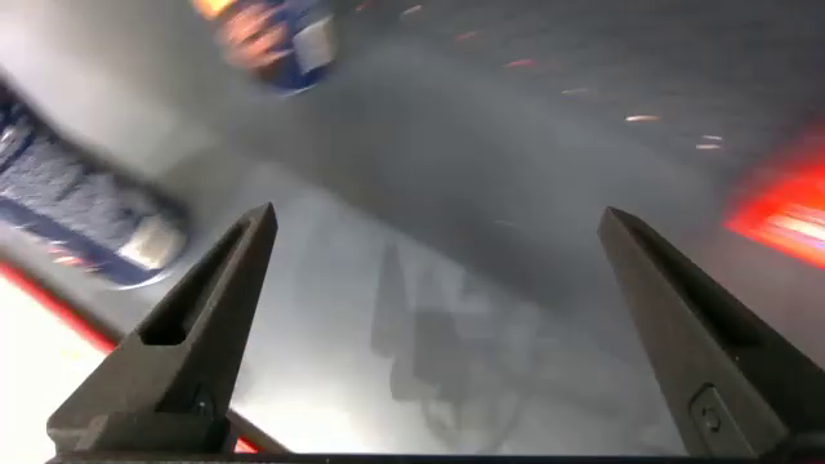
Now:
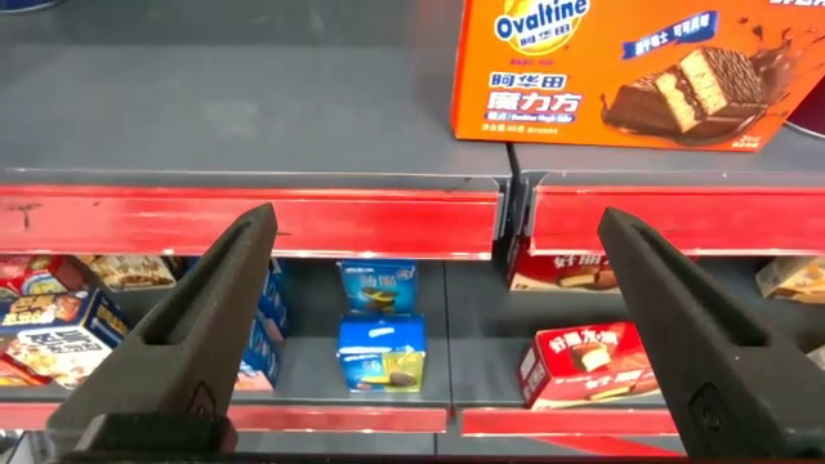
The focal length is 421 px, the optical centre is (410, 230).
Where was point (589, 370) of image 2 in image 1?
out of view
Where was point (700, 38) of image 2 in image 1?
hidden
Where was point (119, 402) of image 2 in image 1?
on the gripper
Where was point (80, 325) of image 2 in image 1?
hidden
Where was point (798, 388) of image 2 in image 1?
on the gripper
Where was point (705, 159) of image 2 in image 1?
hidden
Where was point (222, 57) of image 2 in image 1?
[319, 203]
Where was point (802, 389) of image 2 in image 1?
on the gripper
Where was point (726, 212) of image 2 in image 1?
out of view
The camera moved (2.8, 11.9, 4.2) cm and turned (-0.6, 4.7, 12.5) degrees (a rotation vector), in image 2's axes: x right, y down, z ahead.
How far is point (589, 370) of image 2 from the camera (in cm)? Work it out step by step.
Match in image 1: out of view, so can't triangulate
Depth by eye: about 47.5 cm
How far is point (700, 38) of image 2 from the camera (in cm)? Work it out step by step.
Match in image 1: hidden, so can't triangulate
Depth by eye: about 19.4 cm
